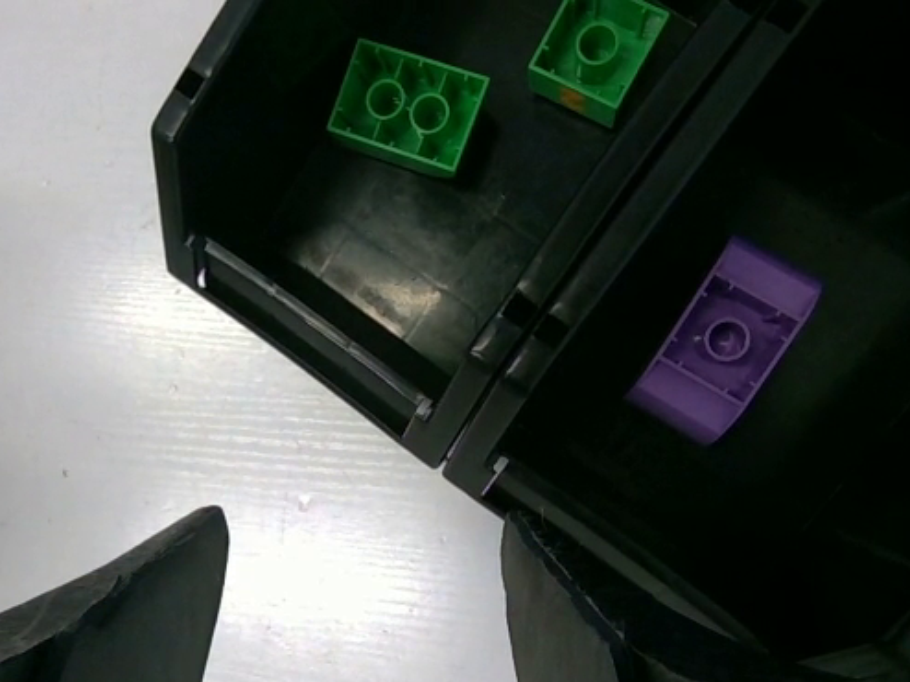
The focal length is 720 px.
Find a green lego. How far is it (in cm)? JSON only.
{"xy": [406, 109], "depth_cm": 24.1}
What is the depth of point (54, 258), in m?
0.296
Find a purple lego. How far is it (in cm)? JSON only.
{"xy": [754, 303], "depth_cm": 21.9}
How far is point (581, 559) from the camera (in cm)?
11.3
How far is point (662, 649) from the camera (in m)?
0.078
